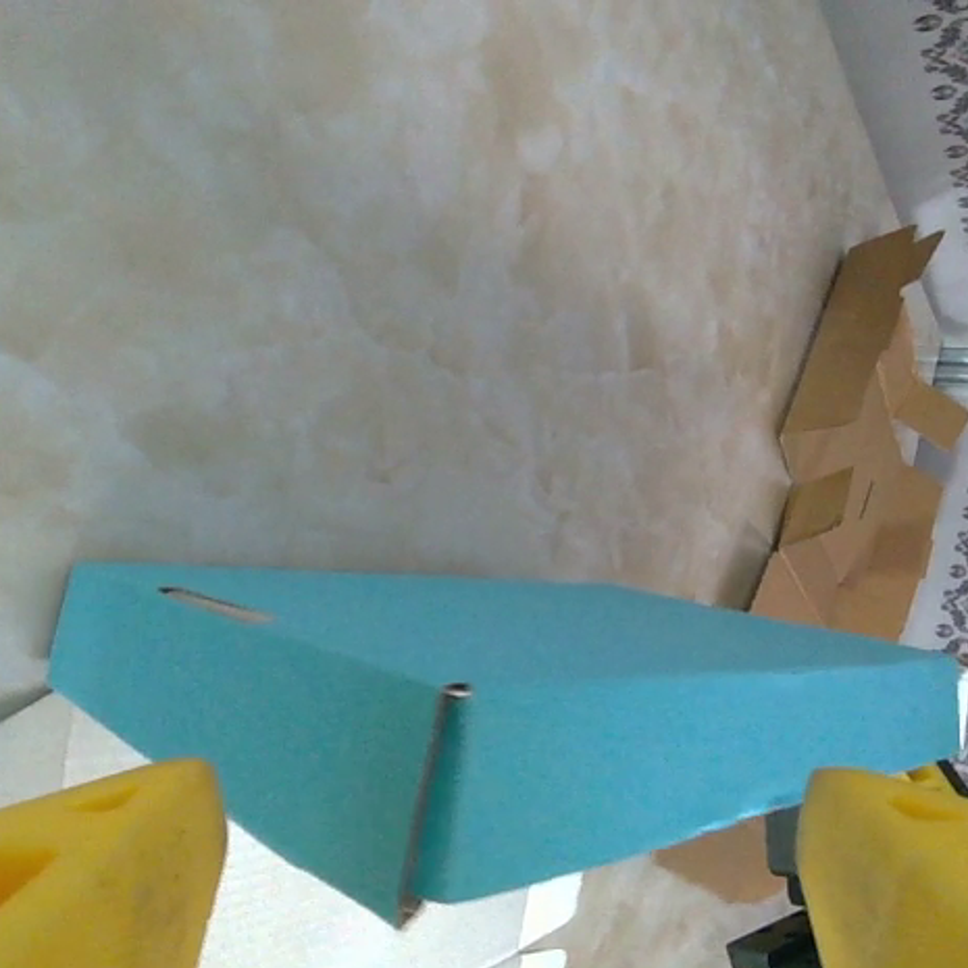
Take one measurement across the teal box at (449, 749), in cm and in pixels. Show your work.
Physical size: about 18.1 cm
Endpoints: (118, 736), (905, 768)
Size in the image = sqrt((905 - 118)^2 + (768 - 736)^2) = 788 px
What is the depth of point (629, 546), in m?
0.382
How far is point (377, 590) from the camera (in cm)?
20.8
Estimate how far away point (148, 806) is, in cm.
7.8
